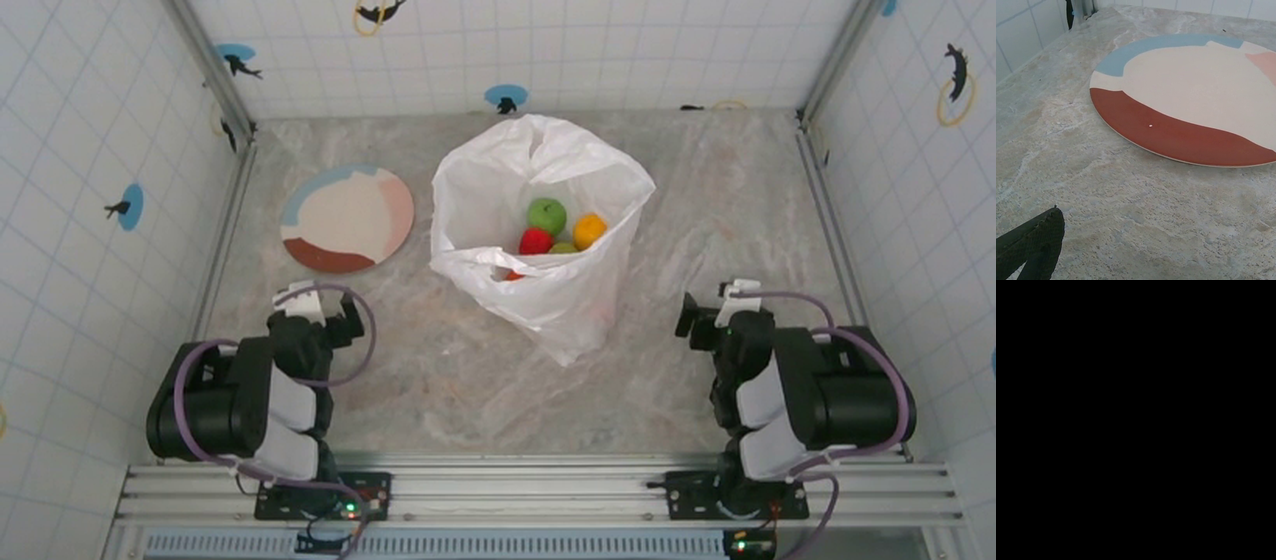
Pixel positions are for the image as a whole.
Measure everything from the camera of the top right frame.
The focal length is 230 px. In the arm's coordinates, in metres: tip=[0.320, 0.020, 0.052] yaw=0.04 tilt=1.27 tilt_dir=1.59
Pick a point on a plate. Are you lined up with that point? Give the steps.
Plate: at (1217, 99)
Where the gripper would land if lowered straight down: (1168, 260)
Offset right in the image: about 0.050 m
Offset up in the image: about 0.154 m
Image right, in the arm's axes = (cos(yaw), sin(yaw)) = (cos(0.04), sin(0.04)) = (0.999, 0.040)
Image up, in the arm's axes = (-sin(yaw), cos(yaw)) = (-0.040, 0.999)
Move = offset right * image right + offset up * image up = 0.050 * (0.999, 0.040) + 0.154 * (-0.040, 0.999) = (0.044, 0.156) m
New position = tip + move = (0.320, 0.020) + (0.044, 0.156) = (0.364, 0.176) m
Distance to move = sqrt(0.044^2 + 0.156^2) = 0.162 m
Lined up (within 0.02 m)? 0.162 >= 0.02, so no
